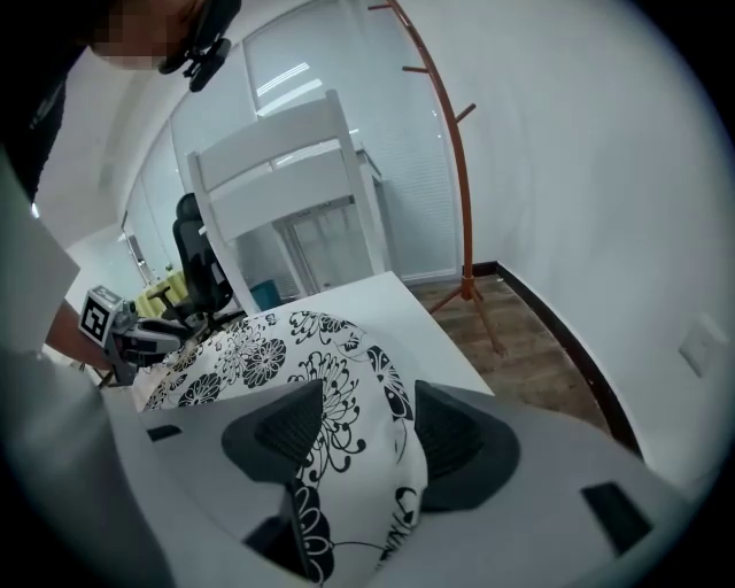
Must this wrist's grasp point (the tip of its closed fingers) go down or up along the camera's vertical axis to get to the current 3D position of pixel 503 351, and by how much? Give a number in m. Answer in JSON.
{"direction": "down", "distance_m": 0.173}

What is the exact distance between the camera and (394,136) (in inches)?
28.54

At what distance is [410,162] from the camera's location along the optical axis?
78.9 cm

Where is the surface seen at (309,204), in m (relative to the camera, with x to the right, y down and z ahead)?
(-0.115, -0.176, 0.313)

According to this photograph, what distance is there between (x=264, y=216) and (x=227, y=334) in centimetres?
24.0

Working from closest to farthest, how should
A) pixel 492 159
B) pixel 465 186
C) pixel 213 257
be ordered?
pixel 465 186, pixel 492 159, pixel 213 257

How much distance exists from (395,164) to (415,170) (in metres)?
0.111

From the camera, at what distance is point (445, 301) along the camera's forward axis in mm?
715

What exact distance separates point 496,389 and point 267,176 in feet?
2.792

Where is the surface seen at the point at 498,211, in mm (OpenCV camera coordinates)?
(748, -467, 795)

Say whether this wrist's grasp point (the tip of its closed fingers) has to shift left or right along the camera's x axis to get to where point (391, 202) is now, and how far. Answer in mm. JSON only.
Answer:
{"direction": "right", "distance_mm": 143}

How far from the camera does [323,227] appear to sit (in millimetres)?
1085

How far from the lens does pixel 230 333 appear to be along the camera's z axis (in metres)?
0.256

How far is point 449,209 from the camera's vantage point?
34.48 inches

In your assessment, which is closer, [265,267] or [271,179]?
[271,179]

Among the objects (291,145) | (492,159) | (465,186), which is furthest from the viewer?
(492,159)

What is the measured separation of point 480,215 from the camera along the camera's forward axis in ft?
2.783

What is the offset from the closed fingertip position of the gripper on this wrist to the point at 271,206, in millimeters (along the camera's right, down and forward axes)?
(-186, -229, 195)

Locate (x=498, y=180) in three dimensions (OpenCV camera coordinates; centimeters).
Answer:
(70.3, -60.5, 69.8)

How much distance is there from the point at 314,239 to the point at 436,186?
84.0 centimetres

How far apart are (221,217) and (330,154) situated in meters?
0.266

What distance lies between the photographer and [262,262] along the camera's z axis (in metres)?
1.281

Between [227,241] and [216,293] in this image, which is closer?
[227,241]

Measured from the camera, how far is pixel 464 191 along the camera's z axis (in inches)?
18.49

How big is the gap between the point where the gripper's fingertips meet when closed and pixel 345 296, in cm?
24.3

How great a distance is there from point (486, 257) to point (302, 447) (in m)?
1.232
